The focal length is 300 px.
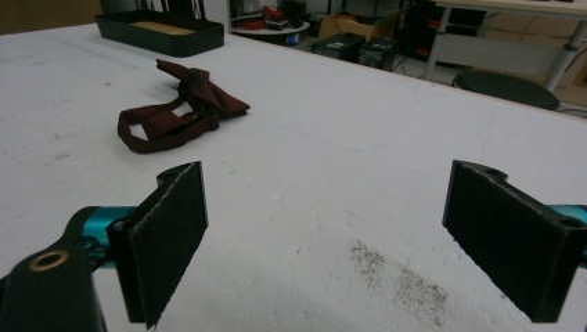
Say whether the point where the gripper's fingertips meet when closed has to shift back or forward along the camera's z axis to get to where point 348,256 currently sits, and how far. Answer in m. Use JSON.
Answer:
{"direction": "forward", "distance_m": 0.047}

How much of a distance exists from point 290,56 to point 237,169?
28.4cm

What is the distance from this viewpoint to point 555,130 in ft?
0.947

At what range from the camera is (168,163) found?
218mm

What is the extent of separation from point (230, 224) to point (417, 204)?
0.391 ft

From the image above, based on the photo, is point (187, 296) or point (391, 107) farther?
point (391, 107)

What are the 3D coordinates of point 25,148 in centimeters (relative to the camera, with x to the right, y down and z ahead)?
(-20.3, -1.3, 22.7)

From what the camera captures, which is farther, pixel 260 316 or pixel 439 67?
pixel 439 67

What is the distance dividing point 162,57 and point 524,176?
434 millimetres

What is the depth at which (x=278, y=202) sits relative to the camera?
190 millimetres

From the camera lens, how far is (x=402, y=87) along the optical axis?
360 millimetres

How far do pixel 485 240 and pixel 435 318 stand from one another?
0.072 meters

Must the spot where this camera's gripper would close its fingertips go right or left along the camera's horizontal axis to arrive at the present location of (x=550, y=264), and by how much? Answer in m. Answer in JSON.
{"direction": "right", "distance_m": 0.044}

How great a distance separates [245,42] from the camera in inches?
19.52

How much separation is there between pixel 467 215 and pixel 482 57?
189.0cm

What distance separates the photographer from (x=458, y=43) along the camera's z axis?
1590mm

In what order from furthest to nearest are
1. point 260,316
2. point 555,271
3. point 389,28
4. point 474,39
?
1. point 389,28
2. point 474,39
3. point 260,316
4. point 555,271

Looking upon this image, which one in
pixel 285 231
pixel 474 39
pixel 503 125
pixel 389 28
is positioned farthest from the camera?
pixel 389 28

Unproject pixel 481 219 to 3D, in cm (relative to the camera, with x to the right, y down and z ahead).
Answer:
(5.2, 1.5, 8.2)

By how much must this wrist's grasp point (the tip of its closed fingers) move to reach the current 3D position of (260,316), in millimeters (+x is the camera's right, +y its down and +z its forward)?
(-23, 59, 19)

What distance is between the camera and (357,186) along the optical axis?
0.680 feet

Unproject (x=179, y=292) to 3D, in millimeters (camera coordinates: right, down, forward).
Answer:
(-53, 59, 138)

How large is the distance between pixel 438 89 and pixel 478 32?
7.730ft

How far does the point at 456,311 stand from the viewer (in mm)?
136

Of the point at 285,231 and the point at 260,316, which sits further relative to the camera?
the point at 285,231

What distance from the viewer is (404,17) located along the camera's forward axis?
259.7 centimetres

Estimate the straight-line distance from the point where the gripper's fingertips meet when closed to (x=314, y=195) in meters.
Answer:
0.086
